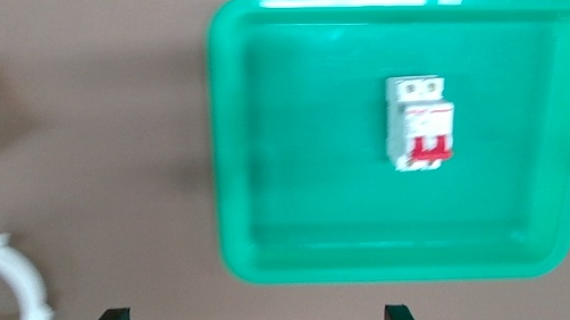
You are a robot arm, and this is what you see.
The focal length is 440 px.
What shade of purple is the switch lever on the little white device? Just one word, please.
Red
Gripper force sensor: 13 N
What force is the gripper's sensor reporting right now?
The gripper force sensor reads 13 N.
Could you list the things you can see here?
I can see a green tray holding a white circuit breaker with a red switch, a brown surface, part of a curved white object, and two dark tips at the bottom edge.
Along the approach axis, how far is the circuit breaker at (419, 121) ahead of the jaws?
18.7 centimetres
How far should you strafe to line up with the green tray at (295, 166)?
Right by 2.2 centimetres
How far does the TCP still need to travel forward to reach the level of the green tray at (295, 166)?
26.0 centimetres
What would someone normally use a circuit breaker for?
It is used to cut off the electricity automatically when a circuit is overloaded or shorted.
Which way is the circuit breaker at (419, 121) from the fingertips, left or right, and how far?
Right by 11.6 centimetres
